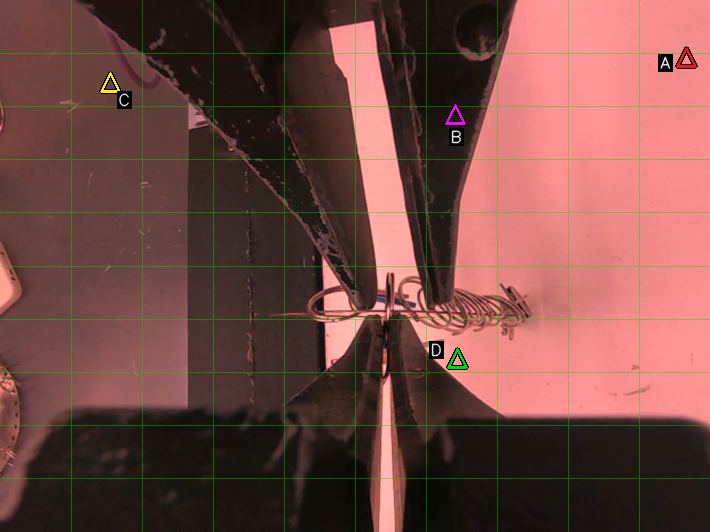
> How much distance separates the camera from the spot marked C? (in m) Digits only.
0.519
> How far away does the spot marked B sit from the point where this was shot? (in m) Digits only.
0.084
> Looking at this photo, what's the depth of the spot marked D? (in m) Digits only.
0.361
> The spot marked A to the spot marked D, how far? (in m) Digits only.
0.278
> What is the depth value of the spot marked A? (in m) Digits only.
0.329
